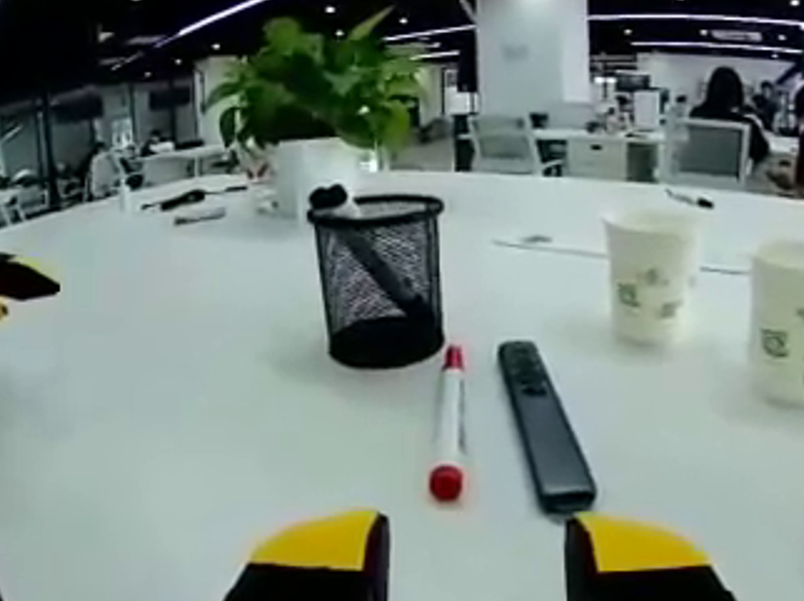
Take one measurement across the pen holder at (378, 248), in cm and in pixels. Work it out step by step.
Real size ≈ 7.5 cm
Edges: (319, 283), (437, 280)
Apparent size = sqrt((437 - 319)^2 + (283 - 280)^2) = 118 px
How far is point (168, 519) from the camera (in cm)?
18.9
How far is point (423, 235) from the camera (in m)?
0.318
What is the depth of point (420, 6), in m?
5.278
